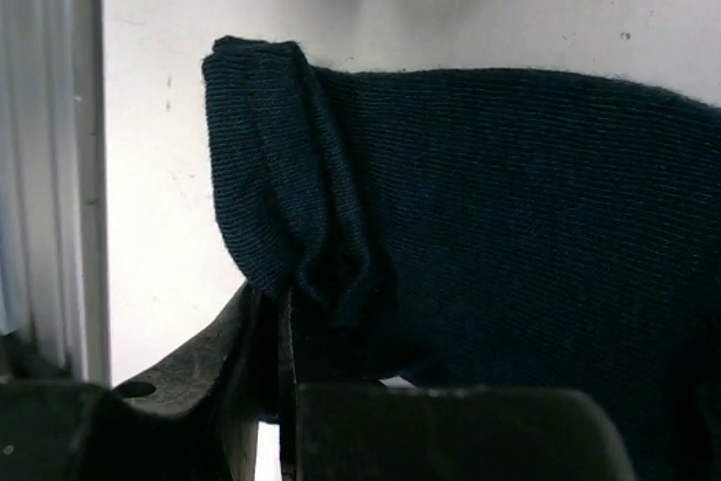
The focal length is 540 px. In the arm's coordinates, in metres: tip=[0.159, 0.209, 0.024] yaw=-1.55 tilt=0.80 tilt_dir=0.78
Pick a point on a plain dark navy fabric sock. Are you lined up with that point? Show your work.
Plain dark navy fabric sock: pixel (479, 226)
Spot straight below the gripper: (307, 272)
Error right in the image ≈ 0.052 m
Error up in the image ≈ 0.028 m
Image right, in the arm's axes = (cos(yaw), sin(yaw)) = (cos(-1.55), sin(-1.55)) = (0.021, -1.000)
Image up, in the arm's axes = (-sin(yaw), cos(yaw)) = (1.000, 0.021)
Move = error right × image right + error up × image up = 0.052 × (0.021, -1.000) + 0.028 × (1.000, 0.021) = (0.029, -0.051) m
Goal = tip + move = (0.159, 0.209) + (0.029, -0.051) = (0.188, 0.158) m
Distance to move = √(0.029² + (-0.051)²) = 0.059 m
Lined up (within 0.02 m)? 0.059 ≥ 0.02, so no
